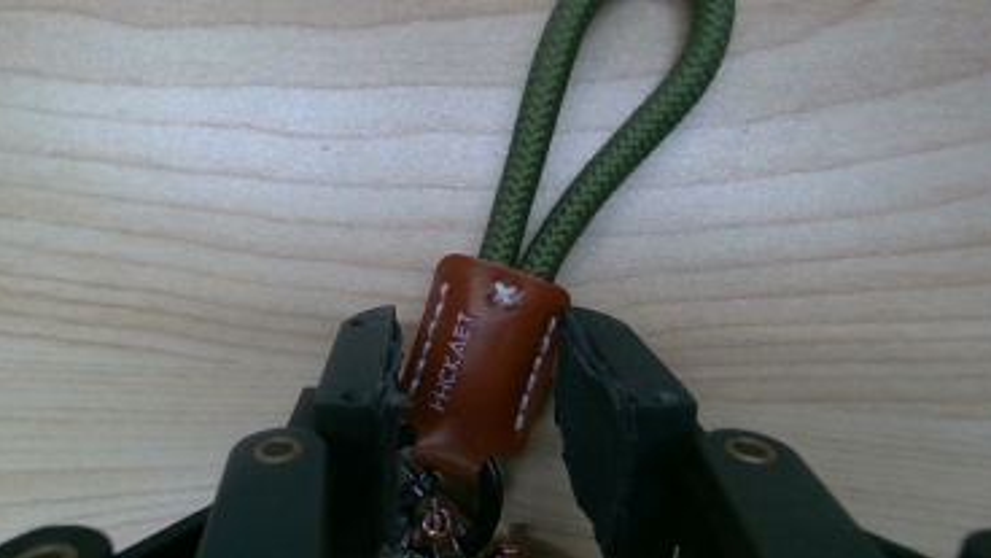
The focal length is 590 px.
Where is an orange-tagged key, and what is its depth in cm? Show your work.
Location: (477, 367)
Opposite edges: (447, 473), (510, 270)
Span in the image = sqrt((510 - 447)**2 + (473 - 270)**2) = 213 px
Actual span ~ 3.2 cm
Depth = focal length * actual span / span in the image = 590 * 3.2 / 213 = 8.9 cm
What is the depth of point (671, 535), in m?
0.073
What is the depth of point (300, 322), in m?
0.118
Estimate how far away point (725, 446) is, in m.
0.068
